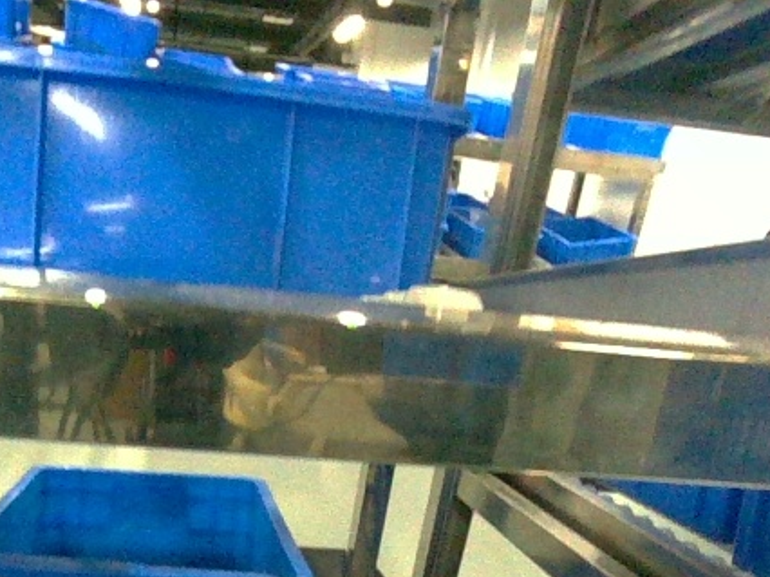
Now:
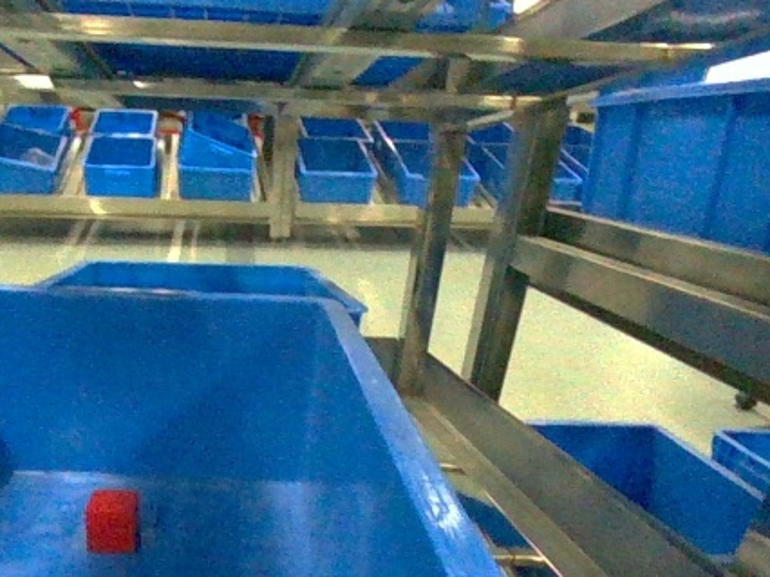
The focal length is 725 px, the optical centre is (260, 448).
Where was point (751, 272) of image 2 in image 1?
[683, 568]
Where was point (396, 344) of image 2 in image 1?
[346, 556]
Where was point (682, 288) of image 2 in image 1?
out of view
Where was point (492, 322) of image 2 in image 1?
[439, 544]
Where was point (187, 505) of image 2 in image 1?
out of view
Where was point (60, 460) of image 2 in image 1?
out of view
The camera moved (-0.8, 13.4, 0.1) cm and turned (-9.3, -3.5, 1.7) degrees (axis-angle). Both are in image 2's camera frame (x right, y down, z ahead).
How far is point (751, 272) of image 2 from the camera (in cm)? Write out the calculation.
Same point in image 1: (683, 568)
Lens distortion: small
Without the rotation = (683, 568) rotated by (9.3, 3.5, -1.7) degrees = (741, 438)
Parallax in y = 438 - 272 = 166 px
Pixels from centre = 438 - 448 = -10 px
Depth = (focal length * move down - pixels from centre * move ahead) / parallax = (725 * 13.4 - (-10) * 0.1) / 166 = (9715 - (-1)) / 166 = 9716 / 166 = 58.5 cm
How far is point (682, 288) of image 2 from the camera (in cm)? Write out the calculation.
Same point in image 1: out of view, so can't triangulate
Depth: about 59.7 cm
